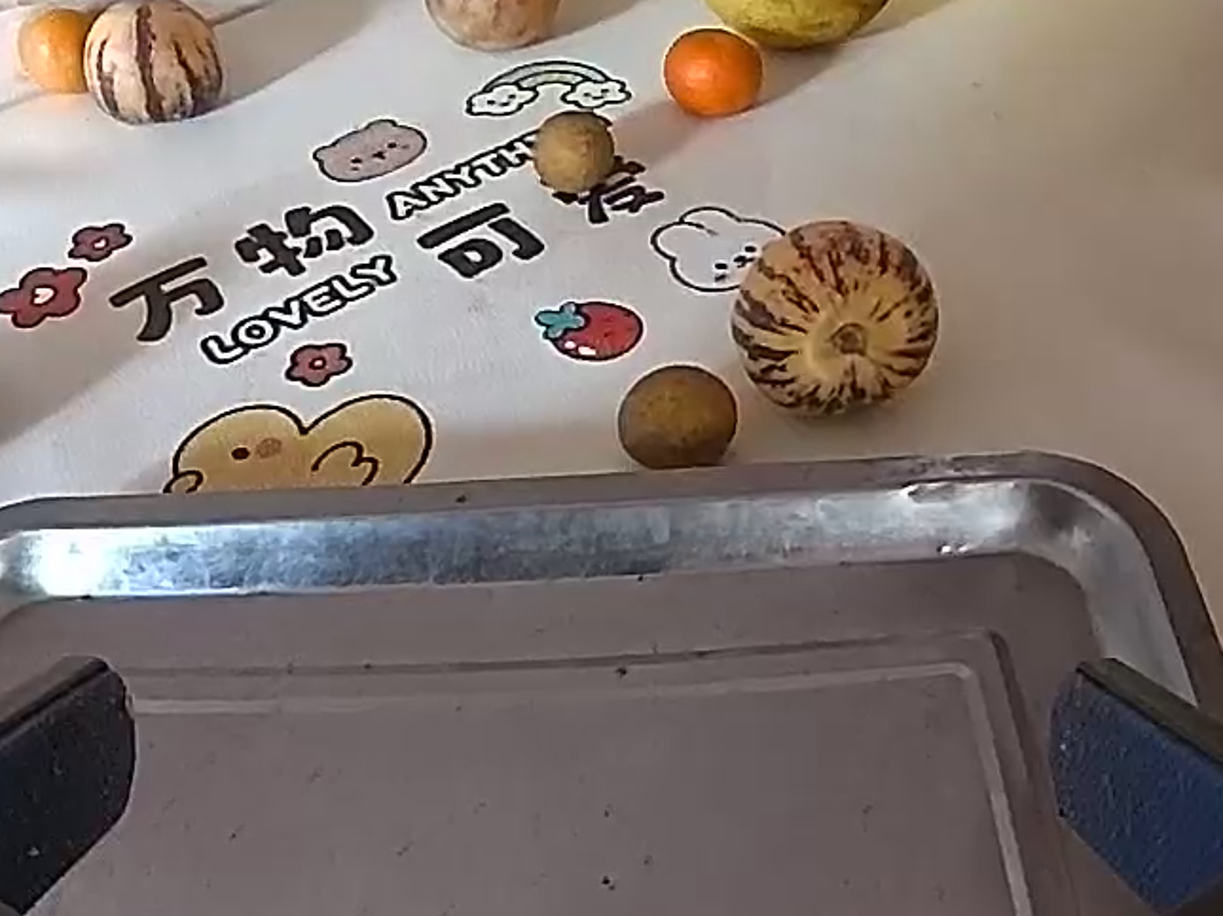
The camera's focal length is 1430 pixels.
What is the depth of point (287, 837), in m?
0.285
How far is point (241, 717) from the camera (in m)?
0.308
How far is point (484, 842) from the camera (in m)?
0.282
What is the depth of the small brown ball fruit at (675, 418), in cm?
36.6
